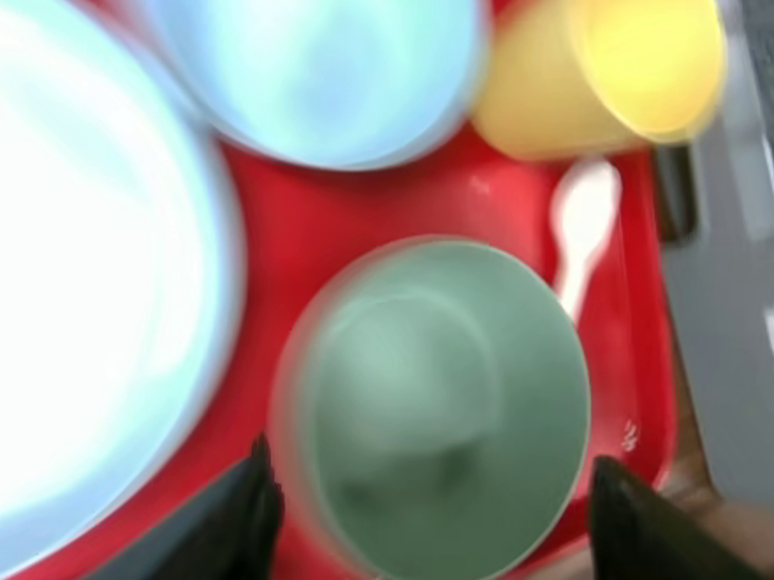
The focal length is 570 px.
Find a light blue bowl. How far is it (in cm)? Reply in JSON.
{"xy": [324, 53], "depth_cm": 22.6}
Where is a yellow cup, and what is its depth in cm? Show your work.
Location: (634, 23)
Opposite edges: (489, 62), (725, 62)
Apparent span = 725 − 489 = 236 px
Physical span ≈ 8.8 cm
Distance from the camera = focal length × physical span / apparent span = 570 × 8.8 / 236 = 21.3 cm
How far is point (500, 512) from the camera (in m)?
0.23
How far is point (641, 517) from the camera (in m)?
0.07
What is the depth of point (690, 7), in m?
0.21
